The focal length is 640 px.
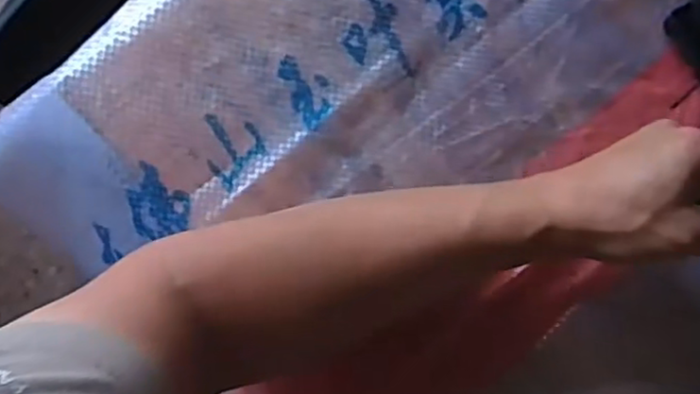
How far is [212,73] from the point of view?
39.1cm

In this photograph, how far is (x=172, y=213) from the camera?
38.7 centimetres

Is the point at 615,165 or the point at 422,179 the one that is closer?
the point at 615,165

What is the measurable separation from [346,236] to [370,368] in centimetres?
10.3

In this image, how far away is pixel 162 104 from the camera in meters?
0.389

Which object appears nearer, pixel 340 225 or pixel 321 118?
pixel 340 225

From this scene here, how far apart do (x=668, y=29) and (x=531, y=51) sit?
3.65 inches

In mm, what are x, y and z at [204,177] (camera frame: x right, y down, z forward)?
(-85, -11, 389)

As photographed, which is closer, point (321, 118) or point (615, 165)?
point (615, 165)

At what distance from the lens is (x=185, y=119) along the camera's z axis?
389 mm

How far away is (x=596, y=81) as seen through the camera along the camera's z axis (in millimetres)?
405

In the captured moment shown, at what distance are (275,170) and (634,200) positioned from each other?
20.2 cm

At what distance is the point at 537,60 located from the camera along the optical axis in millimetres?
403

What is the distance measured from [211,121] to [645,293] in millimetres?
298

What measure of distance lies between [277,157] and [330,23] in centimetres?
8.7

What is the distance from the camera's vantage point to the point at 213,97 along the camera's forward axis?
391mm

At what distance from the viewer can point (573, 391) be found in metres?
0.398

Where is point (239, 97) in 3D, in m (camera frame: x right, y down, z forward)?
(-0.064, -0.058, 0.392)

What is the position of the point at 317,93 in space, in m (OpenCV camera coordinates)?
(-0.019, -0.062, 0.393)

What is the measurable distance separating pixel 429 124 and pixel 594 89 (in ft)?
0.367

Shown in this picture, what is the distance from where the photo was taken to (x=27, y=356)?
0.777 ft
